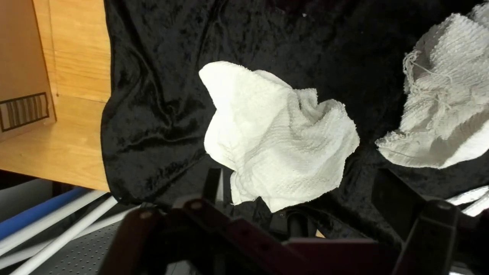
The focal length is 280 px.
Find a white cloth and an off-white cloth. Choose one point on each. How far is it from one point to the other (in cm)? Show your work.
White cloth: at (282, 138), depth ≈ 32.0 cm
Off-white cloth: at (440, 138), depth ≈ 31.0 cm
Gap across the image ≈ 17.3 cm
Depth gap = 32.0 − 31.0 = 1.0 cm
Total distance = √(gap across the image² + depth gap²) = √(17.3² + 1.0²) = 17.3 cm
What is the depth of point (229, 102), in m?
0.363
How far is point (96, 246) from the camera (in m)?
1.087
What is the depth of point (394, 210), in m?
0.136
